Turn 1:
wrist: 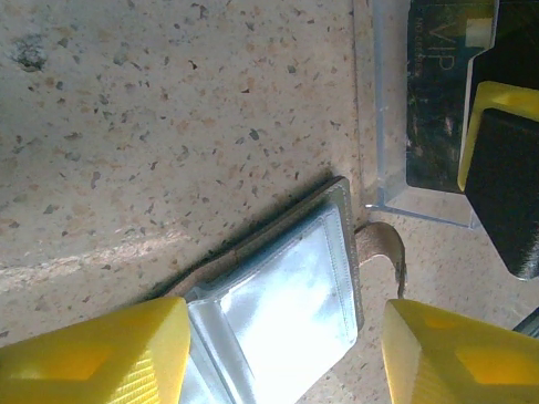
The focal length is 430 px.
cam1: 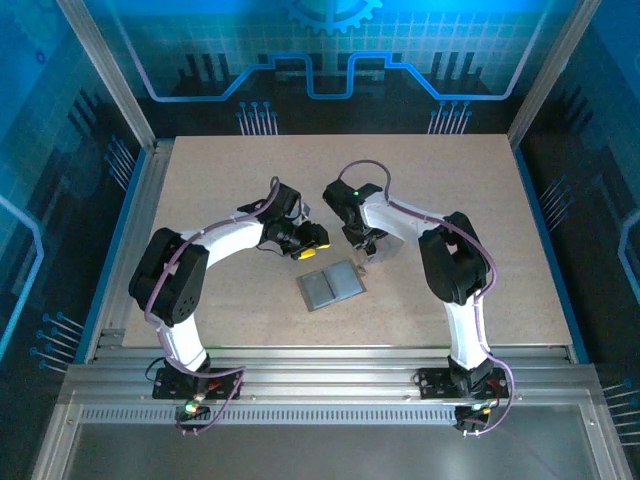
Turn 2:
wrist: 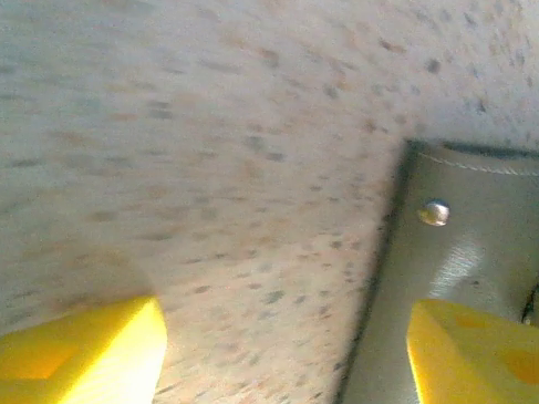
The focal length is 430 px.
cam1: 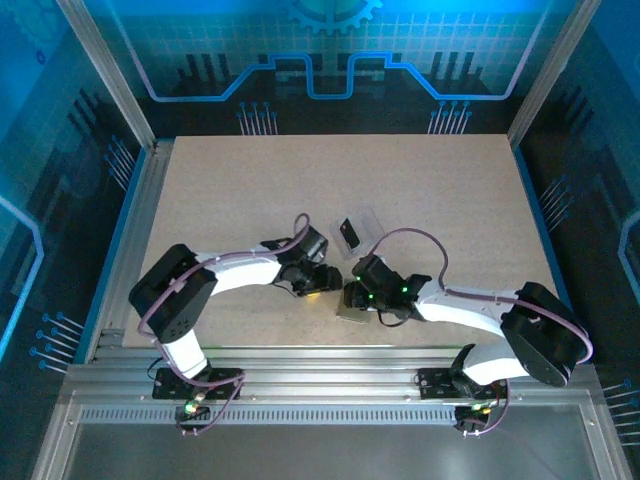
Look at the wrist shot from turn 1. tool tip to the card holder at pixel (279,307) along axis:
2.3 in
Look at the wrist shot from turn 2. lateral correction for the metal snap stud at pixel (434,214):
right
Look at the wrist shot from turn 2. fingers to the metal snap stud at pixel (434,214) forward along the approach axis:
0.9 in
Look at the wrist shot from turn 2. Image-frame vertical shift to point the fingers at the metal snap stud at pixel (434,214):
up
